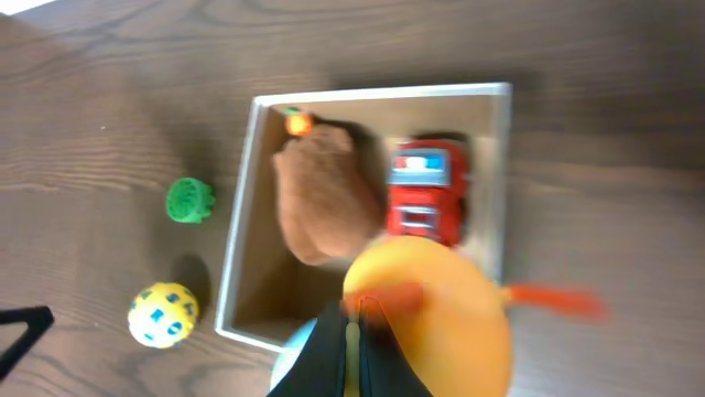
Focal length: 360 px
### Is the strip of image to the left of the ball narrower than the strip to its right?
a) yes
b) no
a)

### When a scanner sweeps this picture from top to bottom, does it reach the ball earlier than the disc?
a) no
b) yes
a)

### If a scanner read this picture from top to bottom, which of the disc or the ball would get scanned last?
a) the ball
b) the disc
a)

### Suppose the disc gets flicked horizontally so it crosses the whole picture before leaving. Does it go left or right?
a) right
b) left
a)

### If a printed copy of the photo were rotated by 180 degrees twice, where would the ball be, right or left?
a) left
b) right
a)

